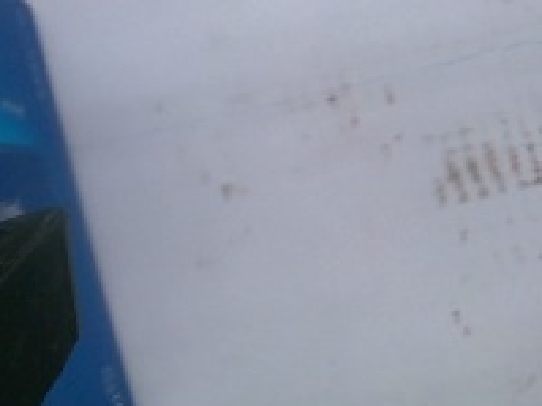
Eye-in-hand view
As far as I can tell, point (537,336) is 32.8 cm from the camera.
The distance from the camera to point (47,23) is 32.1 cm.
The 3D distance between point (47,23) and point (347,145) comes to 17.7 cm.
Looking through the camera, point (369,404) is about 32.5 cm away.
